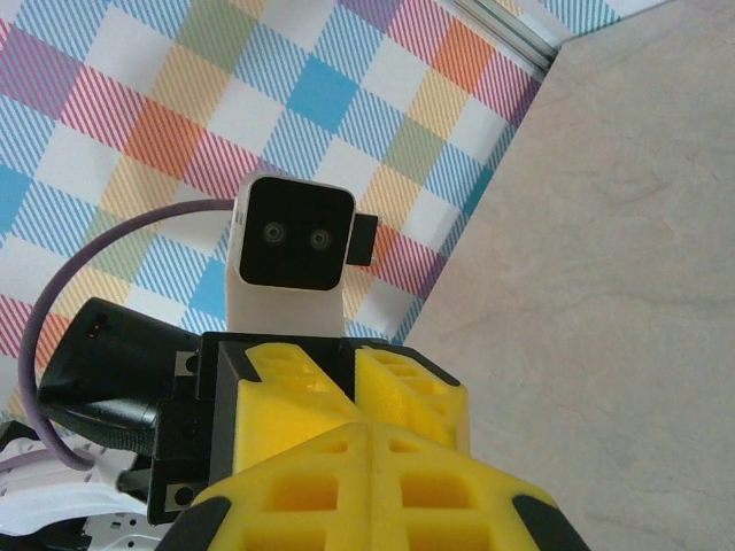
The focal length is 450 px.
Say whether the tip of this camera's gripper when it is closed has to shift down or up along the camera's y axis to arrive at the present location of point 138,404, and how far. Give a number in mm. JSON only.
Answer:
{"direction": "down", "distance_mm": 24}

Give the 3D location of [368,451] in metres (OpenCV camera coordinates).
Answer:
(0.001, 0.030, 0.077)

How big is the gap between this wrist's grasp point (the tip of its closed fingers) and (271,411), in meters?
0.025

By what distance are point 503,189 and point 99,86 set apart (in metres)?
0.602

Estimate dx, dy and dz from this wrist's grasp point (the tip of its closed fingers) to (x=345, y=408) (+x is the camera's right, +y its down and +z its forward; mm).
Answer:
(-5, -5, 10)

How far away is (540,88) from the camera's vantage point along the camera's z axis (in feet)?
2.361

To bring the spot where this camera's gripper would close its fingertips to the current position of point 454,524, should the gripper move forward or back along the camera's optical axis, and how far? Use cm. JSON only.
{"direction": "back", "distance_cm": 3.5}

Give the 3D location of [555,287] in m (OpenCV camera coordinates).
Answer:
(0.216, 0.012, 0.504)

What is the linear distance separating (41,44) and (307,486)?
75.5 cm

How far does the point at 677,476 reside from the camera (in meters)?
0.319

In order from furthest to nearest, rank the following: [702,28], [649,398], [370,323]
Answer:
[370,323], [702,28], [649,398]

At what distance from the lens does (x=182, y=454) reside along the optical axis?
15.4 cm

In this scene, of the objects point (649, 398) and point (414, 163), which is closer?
point (649, 398)

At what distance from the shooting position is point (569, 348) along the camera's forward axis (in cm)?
45.2

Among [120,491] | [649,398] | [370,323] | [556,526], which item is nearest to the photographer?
[556,526]

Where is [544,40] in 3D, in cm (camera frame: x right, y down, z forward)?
(30.5, -39.4, 74.5)

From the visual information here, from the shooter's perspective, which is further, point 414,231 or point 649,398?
point 414,231

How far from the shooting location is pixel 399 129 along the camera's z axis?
74.8cm

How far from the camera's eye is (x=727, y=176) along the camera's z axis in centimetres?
38.1

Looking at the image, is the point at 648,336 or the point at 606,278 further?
the point at 606,278

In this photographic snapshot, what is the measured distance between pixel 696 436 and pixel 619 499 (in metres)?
0.076

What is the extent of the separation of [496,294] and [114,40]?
62.7 cm

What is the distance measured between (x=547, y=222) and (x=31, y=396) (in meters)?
0.540

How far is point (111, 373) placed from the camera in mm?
204

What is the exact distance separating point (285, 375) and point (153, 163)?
64.5 cm

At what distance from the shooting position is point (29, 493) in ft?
1.067

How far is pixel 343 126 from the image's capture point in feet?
2.376
